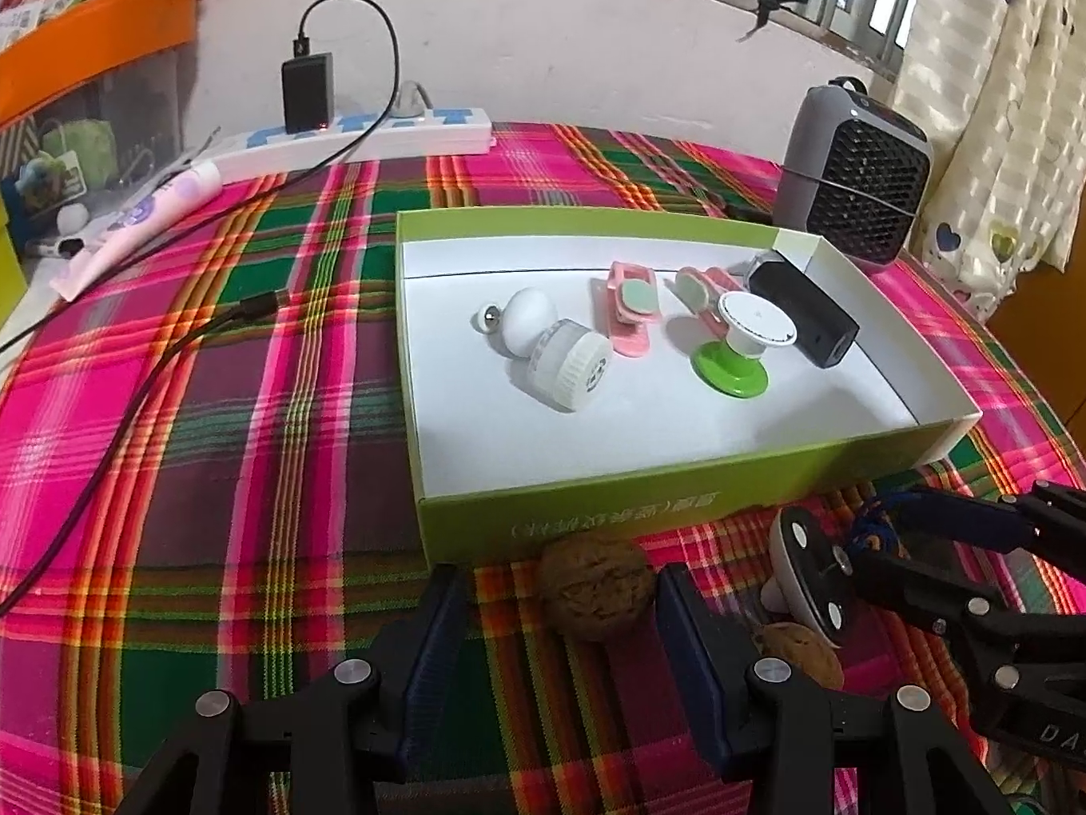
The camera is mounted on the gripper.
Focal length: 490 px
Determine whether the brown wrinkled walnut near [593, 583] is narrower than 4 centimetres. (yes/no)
Yes.

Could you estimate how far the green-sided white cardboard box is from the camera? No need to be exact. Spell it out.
Fifteen centimetres.

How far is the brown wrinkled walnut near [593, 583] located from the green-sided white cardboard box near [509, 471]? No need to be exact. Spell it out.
Five centimetres.

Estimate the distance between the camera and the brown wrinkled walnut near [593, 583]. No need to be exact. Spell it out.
Eleven centimetres.

